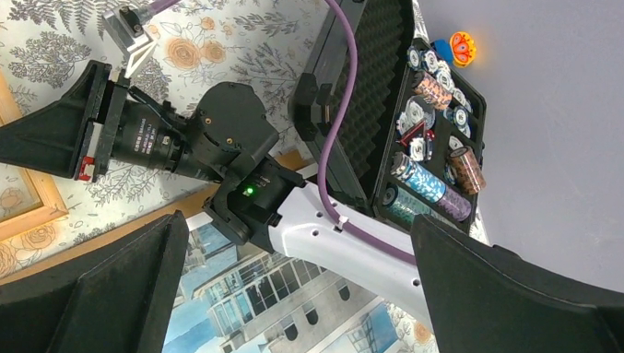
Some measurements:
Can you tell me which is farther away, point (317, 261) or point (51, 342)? point (317, 261)
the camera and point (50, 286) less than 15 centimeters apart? Yep.
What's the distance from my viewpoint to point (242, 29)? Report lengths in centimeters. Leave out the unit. 52.8
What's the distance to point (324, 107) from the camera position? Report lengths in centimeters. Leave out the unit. 36.4
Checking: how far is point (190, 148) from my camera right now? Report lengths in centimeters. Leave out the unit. 35.3
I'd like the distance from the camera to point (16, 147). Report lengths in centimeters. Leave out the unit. 30.9
